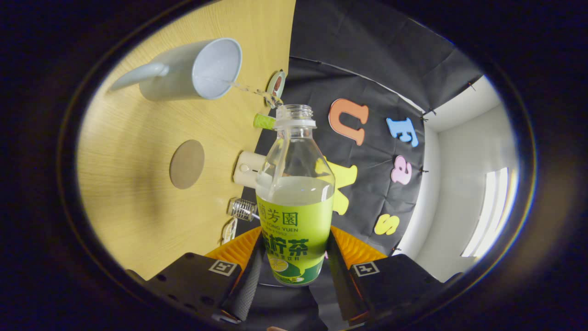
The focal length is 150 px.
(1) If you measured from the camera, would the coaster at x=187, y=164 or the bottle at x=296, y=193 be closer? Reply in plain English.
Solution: The bottle sits closer.
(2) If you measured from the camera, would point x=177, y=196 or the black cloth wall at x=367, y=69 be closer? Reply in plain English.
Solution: Point x=177, y=196 sits closer.
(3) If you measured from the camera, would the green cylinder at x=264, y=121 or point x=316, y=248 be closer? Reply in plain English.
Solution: Point x=316, y=248 sits closer.
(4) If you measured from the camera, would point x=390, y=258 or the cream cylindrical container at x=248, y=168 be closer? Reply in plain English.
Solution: Point x=390, y=258 sits closer.
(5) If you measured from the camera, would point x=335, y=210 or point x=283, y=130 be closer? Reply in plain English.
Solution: Point x=283, y=130 sits closer.
